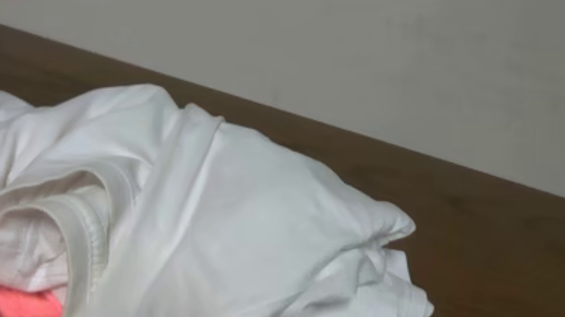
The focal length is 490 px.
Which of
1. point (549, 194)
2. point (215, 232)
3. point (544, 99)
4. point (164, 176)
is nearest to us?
point (215, 232)

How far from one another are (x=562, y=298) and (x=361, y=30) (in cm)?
35.5

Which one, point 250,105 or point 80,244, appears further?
point 250,105

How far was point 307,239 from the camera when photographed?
0.272 m

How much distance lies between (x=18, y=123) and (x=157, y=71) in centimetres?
33.5

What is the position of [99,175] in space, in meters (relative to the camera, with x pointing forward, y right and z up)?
(0.258, -0.091, -0.009)

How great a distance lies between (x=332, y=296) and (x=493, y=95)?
409mm

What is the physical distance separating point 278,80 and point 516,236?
0.329 m

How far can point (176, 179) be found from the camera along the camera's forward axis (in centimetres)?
28.8

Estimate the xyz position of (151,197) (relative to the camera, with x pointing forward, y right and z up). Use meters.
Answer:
(0.273, -0.070, -0.022)

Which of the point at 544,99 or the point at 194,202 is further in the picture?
the point at 544,99

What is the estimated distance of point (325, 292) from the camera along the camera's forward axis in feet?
0.876

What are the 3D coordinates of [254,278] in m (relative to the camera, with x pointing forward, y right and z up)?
(0.253, -0.014, -0.063)

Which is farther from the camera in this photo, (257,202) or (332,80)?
(332,80)

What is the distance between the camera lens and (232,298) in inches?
9.64

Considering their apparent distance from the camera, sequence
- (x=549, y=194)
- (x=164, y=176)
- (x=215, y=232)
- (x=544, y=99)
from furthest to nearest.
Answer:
1. (x=549, y=194)
2. (x=544, y=99)
3. (x=164, y=176)
4. (x=215, y=232)

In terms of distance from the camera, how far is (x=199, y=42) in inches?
23.78

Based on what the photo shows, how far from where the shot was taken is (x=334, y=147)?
0.570 metres

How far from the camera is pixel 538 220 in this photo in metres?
0.539

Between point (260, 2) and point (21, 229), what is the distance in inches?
15.57

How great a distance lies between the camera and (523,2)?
52.5 centimetres

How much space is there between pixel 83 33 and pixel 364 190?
38.5 cm

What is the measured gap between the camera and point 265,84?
614mm
